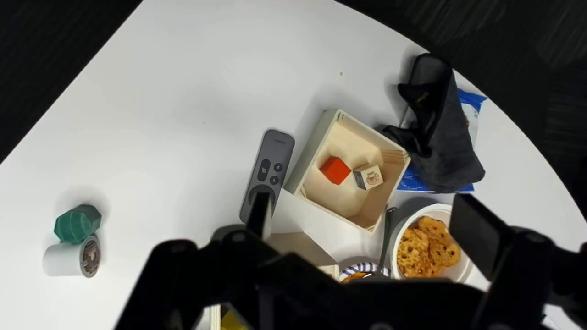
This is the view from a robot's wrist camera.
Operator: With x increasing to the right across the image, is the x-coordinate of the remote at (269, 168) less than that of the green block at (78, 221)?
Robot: no
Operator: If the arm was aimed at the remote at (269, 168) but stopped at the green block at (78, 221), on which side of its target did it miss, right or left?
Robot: left
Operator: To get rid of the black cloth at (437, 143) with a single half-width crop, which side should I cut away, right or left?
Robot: right
